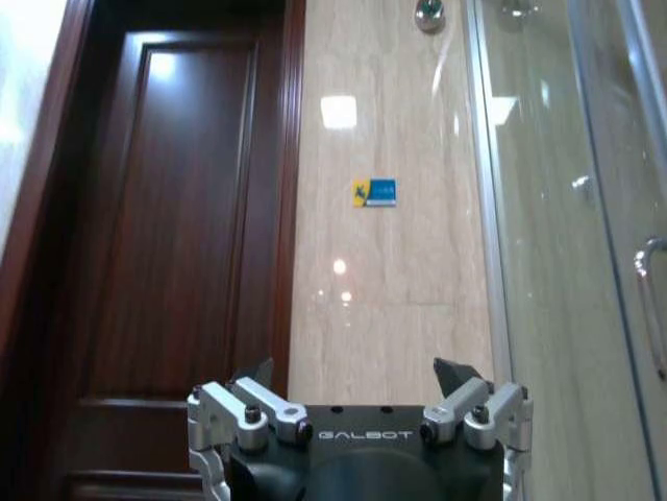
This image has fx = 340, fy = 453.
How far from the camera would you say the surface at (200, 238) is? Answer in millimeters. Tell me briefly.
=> Roughly 1043 millimetres from the viewpoint.
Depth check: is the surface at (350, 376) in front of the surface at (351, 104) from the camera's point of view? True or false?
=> True
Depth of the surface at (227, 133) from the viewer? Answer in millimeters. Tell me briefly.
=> That's 1118 millimetres.
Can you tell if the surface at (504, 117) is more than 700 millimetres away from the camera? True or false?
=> True
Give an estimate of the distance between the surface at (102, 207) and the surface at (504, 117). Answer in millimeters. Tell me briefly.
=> Roughly 1249 millimetres in a straight line.
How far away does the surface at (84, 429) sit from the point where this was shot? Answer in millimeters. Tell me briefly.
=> Close to 932 millimetres.
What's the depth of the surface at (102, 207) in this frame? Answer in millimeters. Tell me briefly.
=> The depth is 1075 millimetres.
